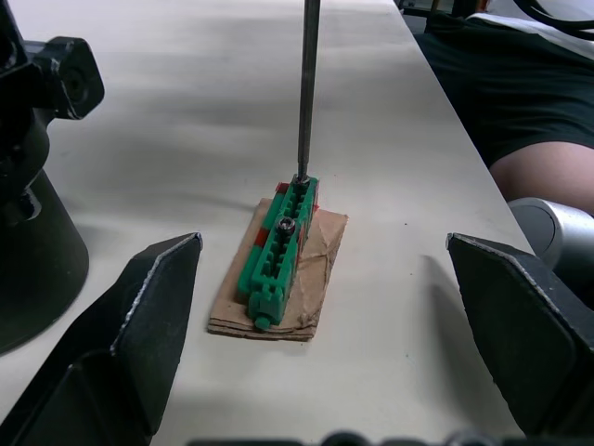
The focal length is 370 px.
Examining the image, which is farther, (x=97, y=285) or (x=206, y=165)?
(x=206, y=165)

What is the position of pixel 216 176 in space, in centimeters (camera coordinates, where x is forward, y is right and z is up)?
(13.6, -2.9, 1.6)

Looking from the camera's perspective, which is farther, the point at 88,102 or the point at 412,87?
the point at 412,87

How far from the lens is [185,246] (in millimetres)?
89

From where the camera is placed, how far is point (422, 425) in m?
0.077

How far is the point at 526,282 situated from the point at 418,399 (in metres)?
0.036

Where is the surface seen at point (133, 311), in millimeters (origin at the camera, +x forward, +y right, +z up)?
(61, -28, -16)

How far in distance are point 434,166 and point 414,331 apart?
0.248ft

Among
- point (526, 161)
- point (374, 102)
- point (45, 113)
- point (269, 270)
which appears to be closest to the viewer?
point (45, 113)

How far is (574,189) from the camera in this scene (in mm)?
357

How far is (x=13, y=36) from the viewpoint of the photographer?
6.1cm

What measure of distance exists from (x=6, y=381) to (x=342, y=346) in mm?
79

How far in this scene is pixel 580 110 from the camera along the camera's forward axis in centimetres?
47.7

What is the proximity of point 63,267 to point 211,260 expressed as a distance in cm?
3.8

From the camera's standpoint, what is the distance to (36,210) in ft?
0.263

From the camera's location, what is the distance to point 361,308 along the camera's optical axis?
9.8 cm

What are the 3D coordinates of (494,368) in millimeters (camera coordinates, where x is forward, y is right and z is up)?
(81, 46, -35)

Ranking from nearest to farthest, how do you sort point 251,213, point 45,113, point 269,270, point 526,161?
point 45,113, point 269,270, point 251,213, point 526,161

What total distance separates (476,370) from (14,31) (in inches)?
4.66

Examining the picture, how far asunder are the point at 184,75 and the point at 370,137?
11.1cm

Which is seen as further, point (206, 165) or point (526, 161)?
point (526, 161)

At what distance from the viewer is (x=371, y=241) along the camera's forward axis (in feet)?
0.376

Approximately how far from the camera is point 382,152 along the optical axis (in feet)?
0.492
